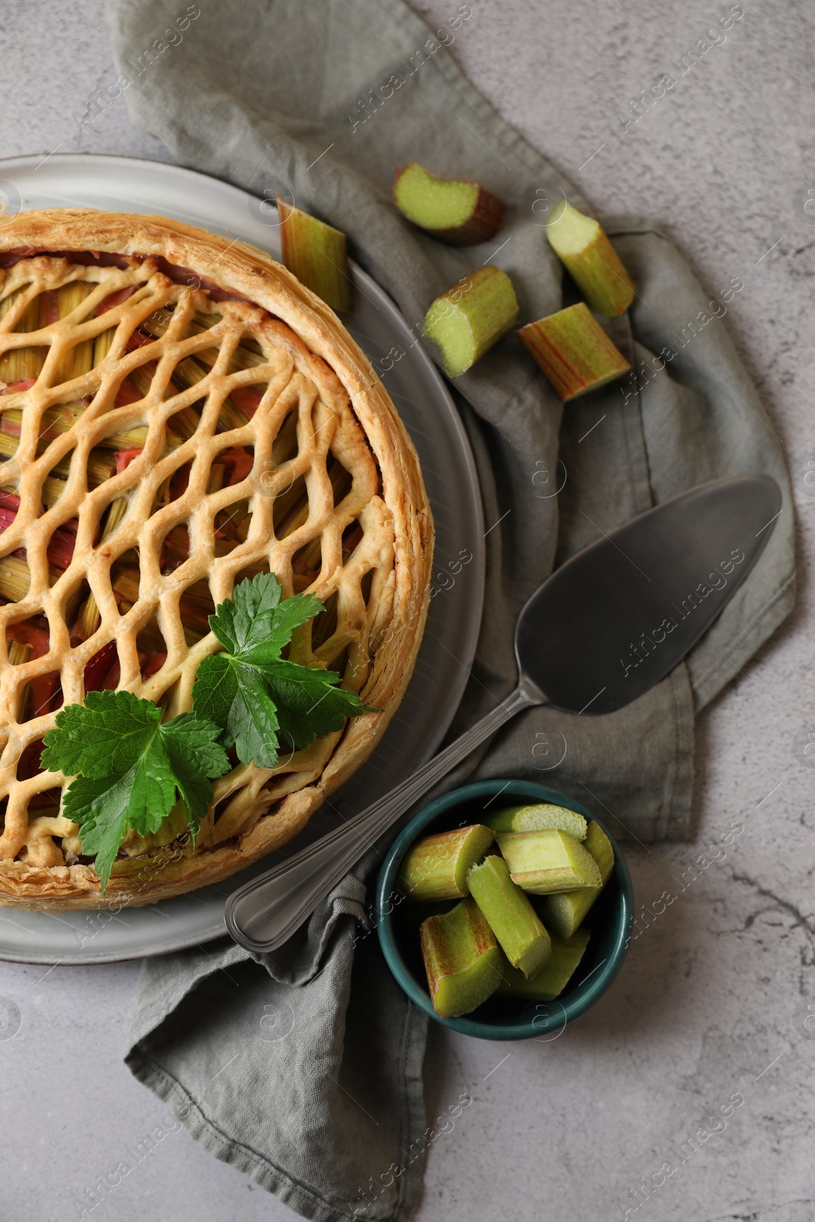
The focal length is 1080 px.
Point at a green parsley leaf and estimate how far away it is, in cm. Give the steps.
Pixel: (130, 768)
Opposite edges: (47, 768), (227, 758)
Apparent size = sqrt((227 - 47)^2 + (768 - 758)^2) = 180 px
Real size ≈ 5.5 cm
Depth = focal length * real size / apparent size = 1080 * 5.5 / 180 = 33.0 cm
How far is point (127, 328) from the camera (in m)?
0.357
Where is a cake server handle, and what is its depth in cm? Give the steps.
Pixel: (346, 843)
Opposite edges: (234, 936), (534, 687)
Apparent size = sqrt((534 - 234)^2 + (936 - 687)^2) = 390 px
Real size ≈ 14.3 cm
Depth = focal length * real size / apparent size = 1080 * 14.3 / 390 = 39.6 cm
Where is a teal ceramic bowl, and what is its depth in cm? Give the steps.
Pixel: (504, 1008)
Opposite edges: (406, 828), (589, 1006)
Apparent size = sqrt((589 - 406)^2 + (1006 - 828)^2) = 255 px
Real size ≈ 9.4 cm
Depth = focal length * real size / apparent size = 1080 * 9.4 / 255 = 39.8 cm
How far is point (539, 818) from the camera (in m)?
0.394
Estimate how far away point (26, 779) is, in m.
0.340
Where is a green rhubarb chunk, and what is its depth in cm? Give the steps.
Pixel: (510, 915)
Opposite edges: (482, 863), (539, 967)
Apparent size = sqrt((539 - 482)^2 + (967 - 863)^2) = 119 px
Real size ≈ 4.2 cm
Depth = focal length * real size / apparent size = 1080 * 4.2 / 119 = 38.1 cm
